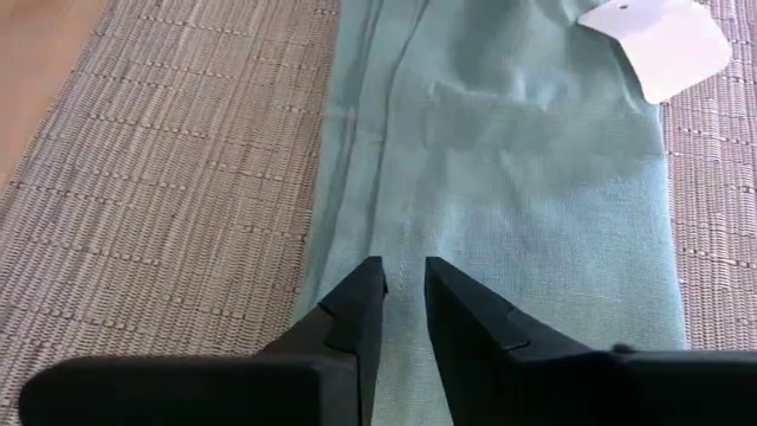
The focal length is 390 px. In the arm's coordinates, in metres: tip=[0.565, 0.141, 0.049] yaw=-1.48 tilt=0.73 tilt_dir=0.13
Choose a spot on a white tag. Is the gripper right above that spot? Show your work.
White tag: at (666, 31)
Spot straight below the gripper: (411, 292)
Gap right in the picture ≈ 0.099 m
Gap up in the picture ≈ 0.097 m
Picture right, in the arm's axes = (cos(yaw), sin(yaw)) = (cos(-1.48), sin(-1.48)) = (0.091, -0.996)
Picture up, in the arm's axes = (-sin(yaw), cos(yaw)) = (0.996, 0.091)
Move = gap right * picture right + gap up * picture up = 0.099 * (0.091, -0.996) + 0.097 * (0.996, 0.091) = (0.106, -0.090) m
Goal = tip + move = (0.565, 0.141) + (0.106, -0.090) = (0.671, 0.051) m
Length of the move = sqrt(0.106^2 + (-0.090)^2) = 0.139 m
Lined up (within 0.02 m)? 0.139 >= 0.02, so no
